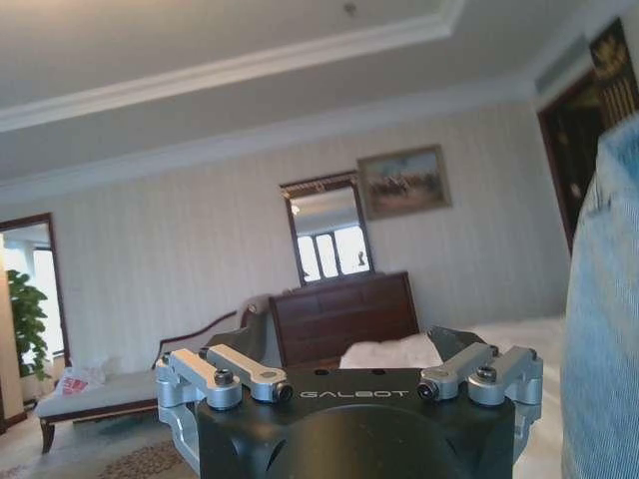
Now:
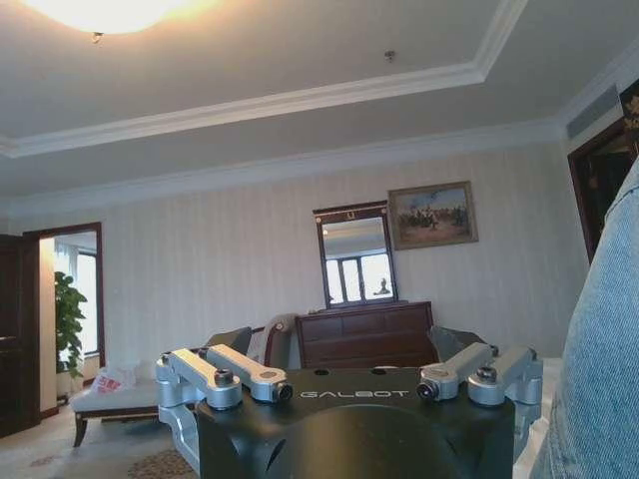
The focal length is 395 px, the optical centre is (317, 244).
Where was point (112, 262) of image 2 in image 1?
[68, 256]
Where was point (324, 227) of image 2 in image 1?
[294, 201]
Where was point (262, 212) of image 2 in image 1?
[226, 190]
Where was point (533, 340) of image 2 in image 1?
[512, 302]
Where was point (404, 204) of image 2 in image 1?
[375, 172]
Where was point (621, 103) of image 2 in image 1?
[590, 51]
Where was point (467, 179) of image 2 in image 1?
[437, 142]
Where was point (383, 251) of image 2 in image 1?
[357, 224]
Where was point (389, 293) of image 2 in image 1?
[366, 267]
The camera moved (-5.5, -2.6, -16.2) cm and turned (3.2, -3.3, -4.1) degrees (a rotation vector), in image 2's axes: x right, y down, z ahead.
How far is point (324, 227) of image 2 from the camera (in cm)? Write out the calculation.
In image 1: (294, 201)
Lens distortion: small
Without the rotation = (294, 201) rotated by (-3.2, 3.3, 4.1) degrees = (319, 223)
Parallax in x = 319 - 324 = -5 px, too small to triangulate
Estimated depth ≈ 396.5 cm
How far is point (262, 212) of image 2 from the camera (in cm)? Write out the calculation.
In image 1: (226, 190)
Lens distortion: small
Without the rotation = (226, 190) rotated by (-3.2, 3.3, 4.1) degrees = (253, 207)
Parallax in x = 253 - 262 = -9 px, too small to triangulate
Estimated depth ≈ 405.7 cm
